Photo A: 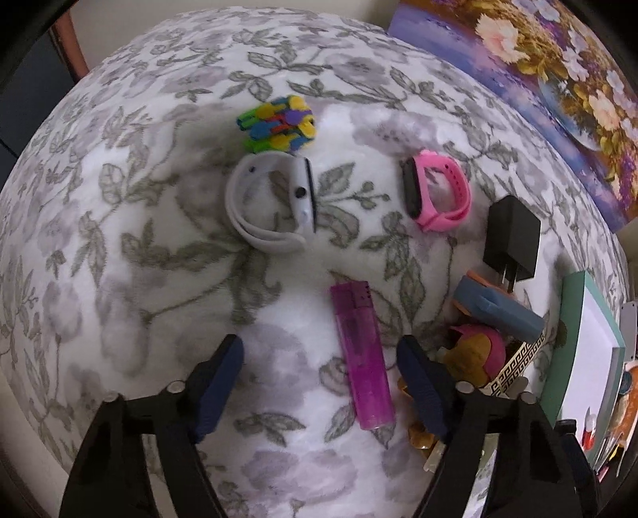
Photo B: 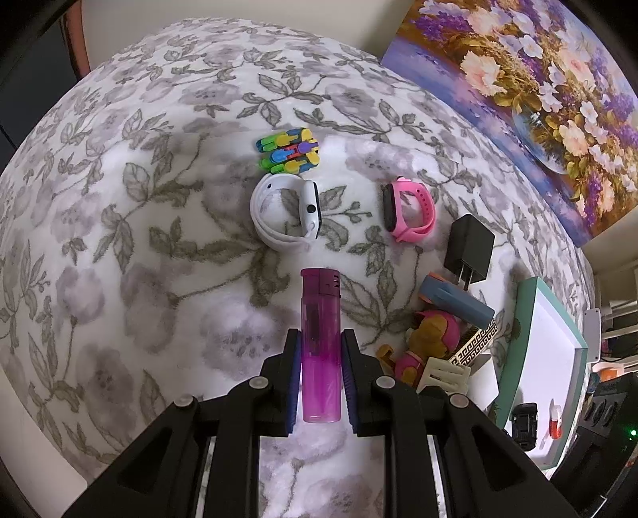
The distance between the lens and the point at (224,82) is 21.1 centimeters.
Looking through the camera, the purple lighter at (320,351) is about 11.6 centimeters away.
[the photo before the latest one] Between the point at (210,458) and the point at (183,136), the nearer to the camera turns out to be the point at (210,458).
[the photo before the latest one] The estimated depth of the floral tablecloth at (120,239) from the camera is 12.4 centimeters.
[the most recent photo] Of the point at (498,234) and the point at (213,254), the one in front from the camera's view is the point at (213,254).
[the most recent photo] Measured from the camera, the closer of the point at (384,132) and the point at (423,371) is the point at (423,371).
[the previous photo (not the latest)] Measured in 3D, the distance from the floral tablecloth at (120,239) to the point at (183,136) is 8.7 centimeters.
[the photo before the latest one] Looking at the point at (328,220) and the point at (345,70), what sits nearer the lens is the point at (328,220).
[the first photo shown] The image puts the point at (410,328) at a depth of 13.2 centimeters.
